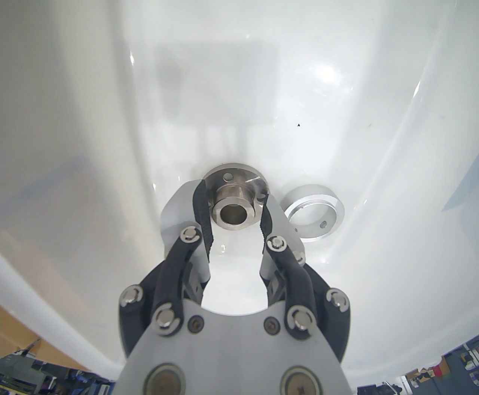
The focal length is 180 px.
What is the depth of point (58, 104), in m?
0.094
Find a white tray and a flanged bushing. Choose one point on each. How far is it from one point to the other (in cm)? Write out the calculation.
White tray: pixel (111, 111), depth ≈ 10.7 cm
Flanged bushing: pixel (234, 214), depth ≈ 12.5 cm
Difference across the image ≈ 9.9 cm
Depth difference = 12.5 − 10.7 = 1.8 cm
Total distance = √(difference across the image² + depth difference²) = √(9.9² + 1.8²) = 10.1 cm
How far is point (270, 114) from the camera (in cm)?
10.8
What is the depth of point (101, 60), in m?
0.092
